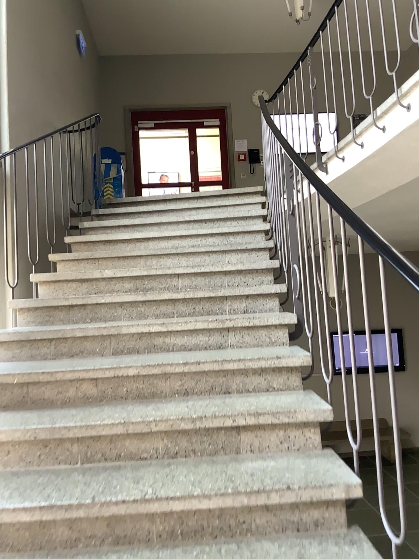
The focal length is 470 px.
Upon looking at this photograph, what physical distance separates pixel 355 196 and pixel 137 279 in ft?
6.23

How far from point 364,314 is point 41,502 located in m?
1.13

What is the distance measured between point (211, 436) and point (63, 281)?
5.56 ft

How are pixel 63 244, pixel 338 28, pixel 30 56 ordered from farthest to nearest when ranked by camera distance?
pixel 30 56
pixel 63 244
pixel 338 28

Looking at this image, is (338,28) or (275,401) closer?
(275,401)

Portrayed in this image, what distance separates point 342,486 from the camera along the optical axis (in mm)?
1474

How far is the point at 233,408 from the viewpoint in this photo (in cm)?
183

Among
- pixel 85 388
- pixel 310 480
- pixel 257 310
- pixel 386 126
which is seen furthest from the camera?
pixel 386 126

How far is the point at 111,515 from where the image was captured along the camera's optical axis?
1425 millimetres

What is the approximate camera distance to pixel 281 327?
7.86ft

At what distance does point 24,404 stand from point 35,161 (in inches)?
85.6

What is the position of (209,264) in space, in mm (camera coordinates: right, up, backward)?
(6, 61, -3100)

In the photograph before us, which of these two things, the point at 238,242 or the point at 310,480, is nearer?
the point at 310,480

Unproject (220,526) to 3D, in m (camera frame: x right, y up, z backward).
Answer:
(0.04, -0.80, -1.47)

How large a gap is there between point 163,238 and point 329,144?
4.74 ft

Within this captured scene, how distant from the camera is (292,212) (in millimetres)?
2535

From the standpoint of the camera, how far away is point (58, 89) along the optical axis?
4895mm

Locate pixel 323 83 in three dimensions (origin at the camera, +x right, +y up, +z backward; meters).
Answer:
(0.86, 1.44, -3.51)

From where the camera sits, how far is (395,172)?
3.12 meters

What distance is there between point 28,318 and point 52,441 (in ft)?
3.58

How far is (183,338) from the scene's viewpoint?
2.41 metres

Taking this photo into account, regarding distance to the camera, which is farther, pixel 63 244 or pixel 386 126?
pixel 63 244

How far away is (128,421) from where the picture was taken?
180cm
